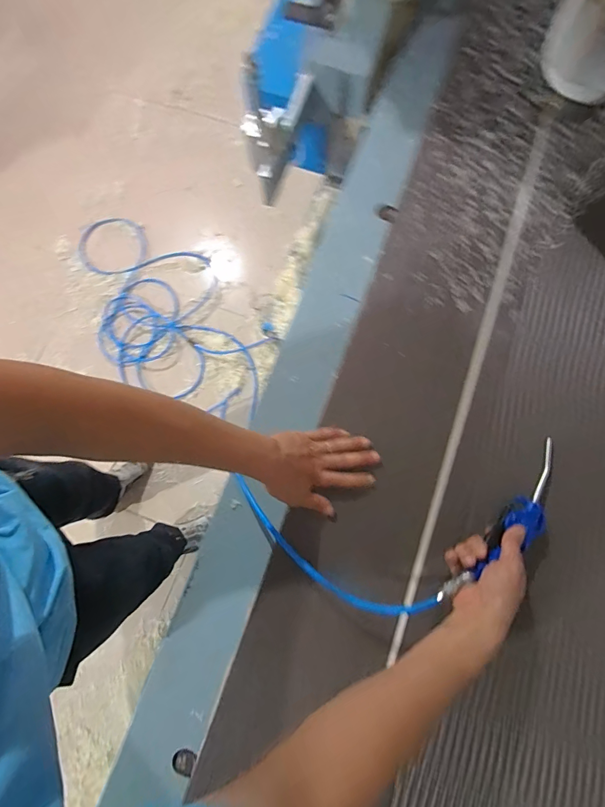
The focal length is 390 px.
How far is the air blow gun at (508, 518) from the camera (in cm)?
52.6
